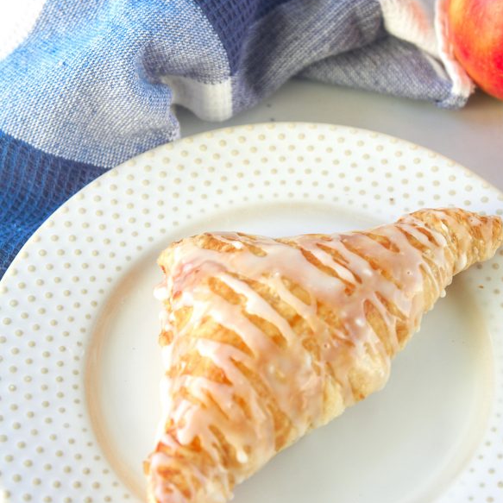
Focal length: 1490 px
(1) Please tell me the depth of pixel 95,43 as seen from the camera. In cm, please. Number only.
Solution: 57.2
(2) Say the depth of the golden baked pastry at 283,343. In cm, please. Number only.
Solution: 48.9
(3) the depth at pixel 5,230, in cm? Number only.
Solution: 56.7
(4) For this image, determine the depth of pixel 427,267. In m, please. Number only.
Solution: 0.519
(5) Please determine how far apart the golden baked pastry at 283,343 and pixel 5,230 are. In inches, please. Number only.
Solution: 5.4
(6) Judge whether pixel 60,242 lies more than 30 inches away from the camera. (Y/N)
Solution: N.
